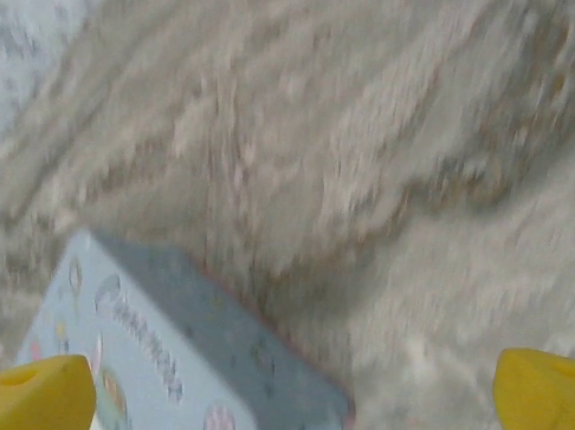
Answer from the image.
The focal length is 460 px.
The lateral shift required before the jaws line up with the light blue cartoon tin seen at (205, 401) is 1.3 inches to the left.
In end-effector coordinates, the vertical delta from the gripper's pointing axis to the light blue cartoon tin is 3.0 inches down.
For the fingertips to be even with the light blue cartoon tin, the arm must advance 2.4 inches.
